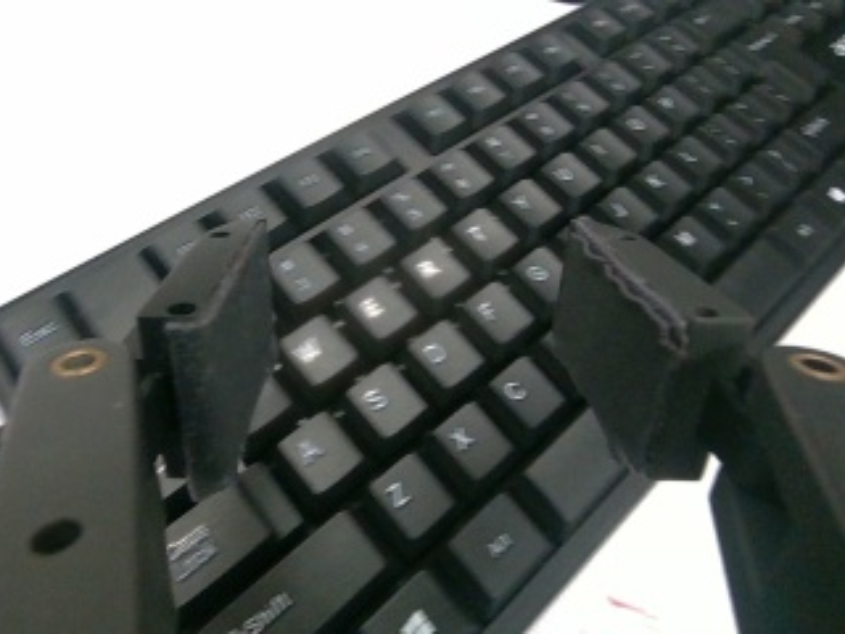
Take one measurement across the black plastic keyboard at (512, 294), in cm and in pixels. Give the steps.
Real size ≈ 13.0 cm
Edge pixels: (409, 96), (626, 513)
Size in the image = √((626 − 409)² + (513 − 96)²) = 470 px
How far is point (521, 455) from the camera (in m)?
0.132
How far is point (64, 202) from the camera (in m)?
0.166
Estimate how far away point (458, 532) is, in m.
0.119
